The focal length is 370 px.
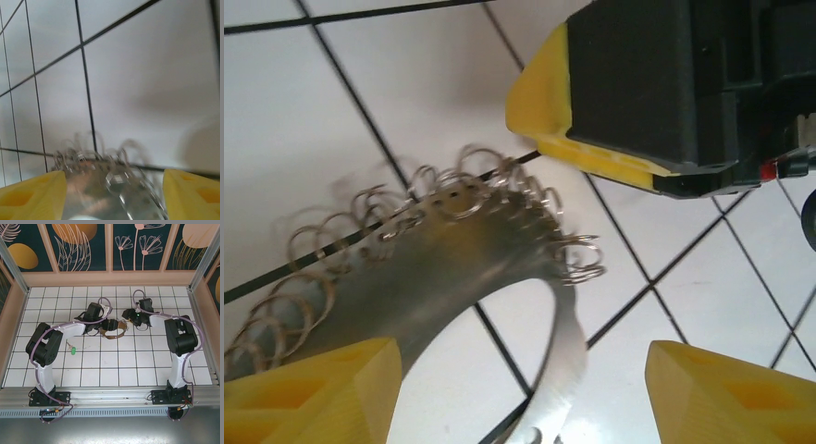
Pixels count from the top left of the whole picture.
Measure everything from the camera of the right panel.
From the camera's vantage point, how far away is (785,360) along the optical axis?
0.838 feet

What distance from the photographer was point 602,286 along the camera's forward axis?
201 millimetres

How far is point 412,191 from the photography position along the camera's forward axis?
0.545 feet

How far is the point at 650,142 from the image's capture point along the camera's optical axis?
0.334ft

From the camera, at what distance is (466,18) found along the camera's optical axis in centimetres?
21.0

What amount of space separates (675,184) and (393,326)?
142 millimetres

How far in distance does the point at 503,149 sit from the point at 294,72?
101 mm

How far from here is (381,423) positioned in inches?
3.30

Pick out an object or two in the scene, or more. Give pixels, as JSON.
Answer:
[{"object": "keyring", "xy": [465, 259]}]

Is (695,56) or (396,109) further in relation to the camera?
(396,109)

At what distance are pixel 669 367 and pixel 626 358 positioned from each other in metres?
0.122

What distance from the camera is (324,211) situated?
0.147 meters

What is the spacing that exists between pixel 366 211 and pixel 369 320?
0.045 meters

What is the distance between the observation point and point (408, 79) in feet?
0.596

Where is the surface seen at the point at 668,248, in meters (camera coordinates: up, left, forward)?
(-0.016, -0.096, 0.233)

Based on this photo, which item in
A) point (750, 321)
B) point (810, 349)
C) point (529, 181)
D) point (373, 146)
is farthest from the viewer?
point (810, 349)

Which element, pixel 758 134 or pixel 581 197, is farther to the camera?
pixel 581 197

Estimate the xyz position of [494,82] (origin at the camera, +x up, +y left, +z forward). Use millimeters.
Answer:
(80, 13, 206)
